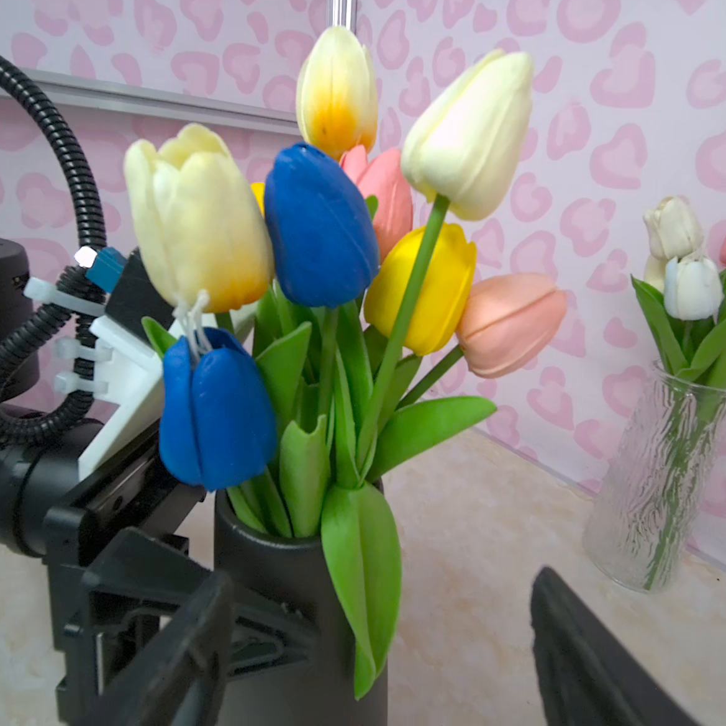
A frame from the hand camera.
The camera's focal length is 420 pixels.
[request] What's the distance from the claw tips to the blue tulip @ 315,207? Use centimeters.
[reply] 9.1 centimeters
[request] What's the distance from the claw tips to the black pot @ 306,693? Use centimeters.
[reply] 10.7 centimeters
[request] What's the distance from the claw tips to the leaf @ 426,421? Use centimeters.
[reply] 7.3 centimeters
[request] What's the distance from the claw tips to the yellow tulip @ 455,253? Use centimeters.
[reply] 9.9 centimeters
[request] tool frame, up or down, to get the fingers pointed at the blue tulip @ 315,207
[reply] up
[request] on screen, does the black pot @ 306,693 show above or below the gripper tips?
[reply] below
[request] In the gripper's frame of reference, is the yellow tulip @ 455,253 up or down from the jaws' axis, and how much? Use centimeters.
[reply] 5.3 centimeters up
